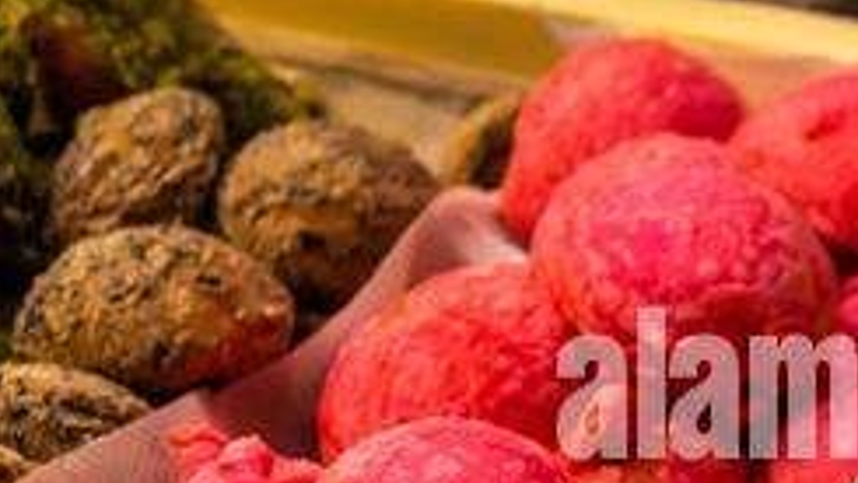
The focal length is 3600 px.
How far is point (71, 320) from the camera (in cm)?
80.1
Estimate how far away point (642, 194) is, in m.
0.788
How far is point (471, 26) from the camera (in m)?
0.954
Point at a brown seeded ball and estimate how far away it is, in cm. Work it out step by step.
Position in the image: (155, 309)
Edge pixels: (22, 309), (292, 313)
Size in pixels = √((292 − 22)² + (313 − 309)²) = 270 px
Actual size ≈ 6.0 cm
Depth = focal length × actual size ÷ size in pixels = 3600 × 6.0 ÷ 270 = 80.0 cm
